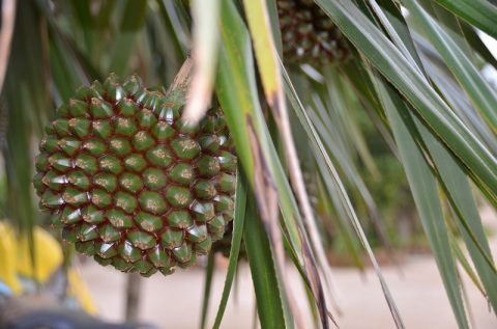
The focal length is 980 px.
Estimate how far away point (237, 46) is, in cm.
66.7
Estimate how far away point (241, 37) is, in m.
0.667
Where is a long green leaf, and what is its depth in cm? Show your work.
Position in the image: (234, 244)
Edge pixels: (217, 327), (242, 171)
Size in pixels = sqrt((242 - 217)^2 + (327 - 171)^2) = 158 px
Real size: about 12.3 cm
Distance from the camera = focal length * real size / size in pixels = 980 * 12.3 / 158 = 76.3 cm
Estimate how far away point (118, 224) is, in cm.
84.9
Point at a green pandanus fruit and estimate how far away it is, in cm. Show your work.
Position in the image: (137, 176)
Edge pixels: (50, 125), (224, 230)
Size in pixels = sqrt((224 - 50)^2 + (230 - 125)^2) = 203 px
Real size: about 17.8 cm
Distance from the camera = focal length * real size / size in pixels = 980 * 17.8 / 203 = 85.9 cm
